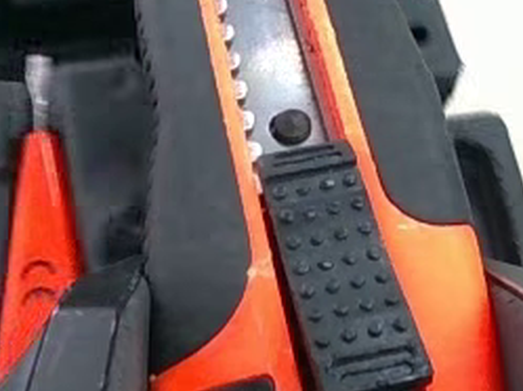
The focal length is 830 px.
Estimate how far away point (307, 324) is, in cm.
8.4
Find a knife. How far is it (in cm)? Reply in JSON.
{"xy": [299, 217], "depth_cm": 9.0}
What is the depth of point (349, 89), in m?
0.10
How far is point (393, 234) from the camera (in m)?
0.09
